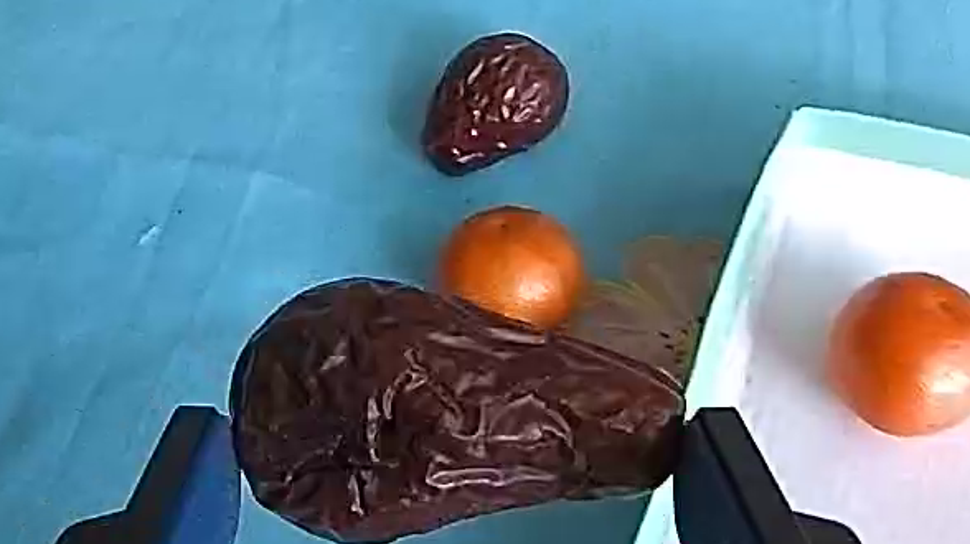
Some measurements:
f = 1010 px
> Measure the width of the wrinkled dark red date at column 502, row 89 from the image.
42 millimetres.
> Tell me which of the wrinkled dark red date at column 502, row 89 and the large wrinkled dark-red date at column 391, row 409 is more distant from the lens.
The wrinkled dark red date.
